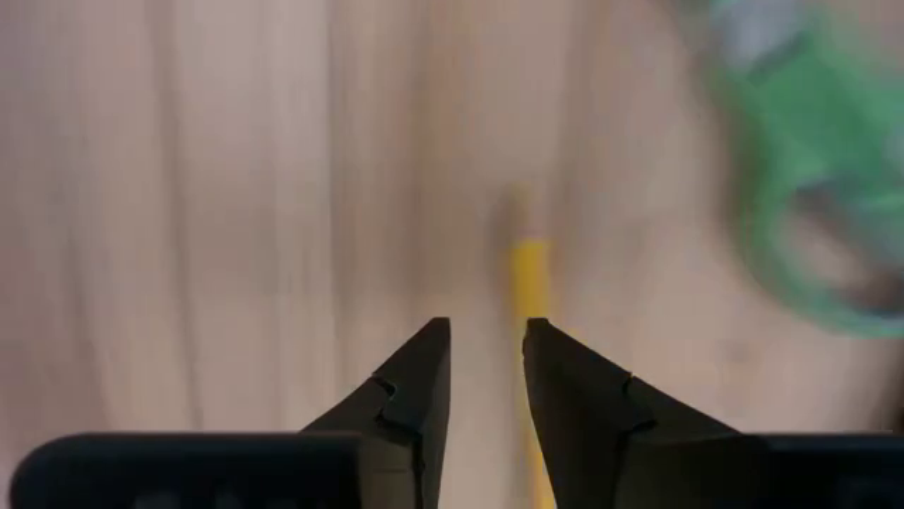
1. how far do my fingers have to go to hit the yellow pencil at [530, 276], each way
In inches, please. Answer in a sentence.
Using the gripper's own axes, the move from the fingertips to the yellow pencil at [530, 276] is 0.5 in right, 0.3 in up and 0.7 in forward.
